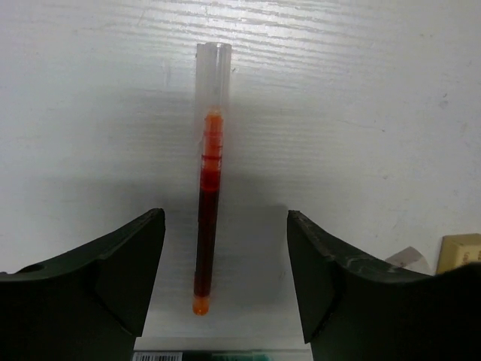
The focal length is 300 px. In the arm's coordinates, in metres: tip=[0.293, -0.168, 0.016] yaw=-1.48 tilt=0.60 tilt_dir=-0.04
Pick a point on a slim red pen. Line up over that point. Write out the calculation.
Slim red pen: pixel (213, 73)
Going straight down, the gripper lands at: (223, 212)
Error right in the picture ~ -0.004 m
Error up in the picture ~ 0.069 m
Picture right, in the arm's axes = (cos(yaw), sin(yaw)) = (cos(-1.48), sin(-1.48)) = (0.091, -0.996)
Picture up, in the arm's axes = (-sin(yaw), cos(yaw)) = (0.996, 0.091)
Move = error right * picture right + error up * picture up = -0.004 * (0.091, -0.996) + 0.069 * (0.996, 0.091) = (0.068, 0.010) m
Goal = tip + move = (0.293, -0.168) + (0.068, 0.010) = (0.361, -0.158) m
Length of the move = sqrt(0.068**2 + 0.010**2) = 0.069 m
Lined up before the move (within 0.02 m)? 0.069 >= 0.02, so no
